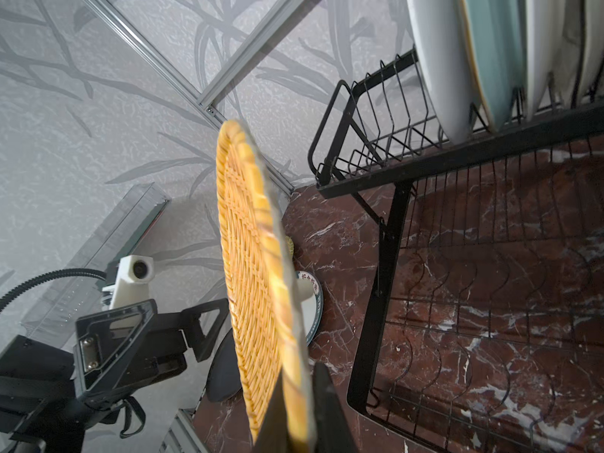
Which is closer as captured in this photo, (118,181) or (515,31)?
(515,31)

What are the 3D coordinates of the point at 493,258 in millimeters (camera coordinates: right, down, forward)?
(280, 43, 373)

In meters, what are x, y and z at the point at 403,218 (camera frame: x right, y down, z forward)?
(0.193, -0.015, 0.485)

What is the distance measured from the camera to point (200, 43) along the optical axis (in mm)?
634

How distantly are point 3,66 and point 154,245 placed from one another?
0.453 meters

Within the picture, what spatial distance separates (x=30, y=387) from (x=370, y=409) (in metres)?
0.402

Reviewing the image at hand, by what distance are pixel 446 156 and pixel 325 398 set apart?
0.201m

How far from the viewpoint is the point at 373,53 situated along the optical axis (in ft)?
1.674

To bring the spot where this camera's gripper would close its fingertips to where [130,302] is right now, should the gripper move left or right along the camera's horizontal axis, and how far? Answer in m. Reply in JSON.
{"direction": "left", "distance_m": 0.207}

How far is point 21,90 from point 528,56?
85.2 cm

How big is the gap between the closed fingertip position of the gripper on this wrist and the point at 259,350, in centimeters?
8.5

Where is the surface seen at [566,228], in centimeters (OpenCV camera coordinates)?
(34.7, 0.3, 33.5)

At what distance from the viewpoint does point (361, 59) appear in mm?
527

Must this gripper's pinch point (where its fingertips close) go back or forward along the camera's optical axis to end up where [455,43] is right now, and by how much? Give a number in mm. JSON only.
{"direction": "forward", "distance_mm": 60}

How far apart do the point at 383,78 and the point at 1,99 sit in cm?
75.7

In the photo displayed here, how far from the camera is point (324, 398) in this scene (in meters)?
0.074

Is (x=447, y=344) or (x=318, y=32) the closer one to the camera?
(x=447, y=344)

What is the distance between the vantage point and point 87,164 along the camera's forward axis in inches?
23.97

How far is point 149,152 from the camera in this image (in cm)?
69.8

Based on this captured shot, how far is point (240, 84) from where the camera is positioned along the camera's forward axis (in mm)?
689

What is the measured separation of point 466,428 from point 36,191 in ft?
2.814

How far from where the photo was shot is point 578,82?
0.149 m

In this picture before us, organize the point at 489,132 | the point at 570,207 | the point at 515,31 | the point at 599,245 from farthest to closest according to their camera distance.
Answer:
the point at 570,207 > the point at 599,245 > the point at 489,132 > the point at 515,31

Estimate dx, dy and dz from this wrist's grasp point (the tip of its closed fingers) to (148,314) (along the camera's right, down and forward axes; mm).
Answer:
(-137, 22, 131)

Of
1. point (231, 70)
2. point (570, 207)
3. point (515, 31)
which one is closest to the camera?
point (515, 31)

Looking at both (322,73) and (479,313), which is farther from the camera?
(322,73)

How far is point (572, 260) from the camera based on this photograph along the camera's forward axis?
0.313m
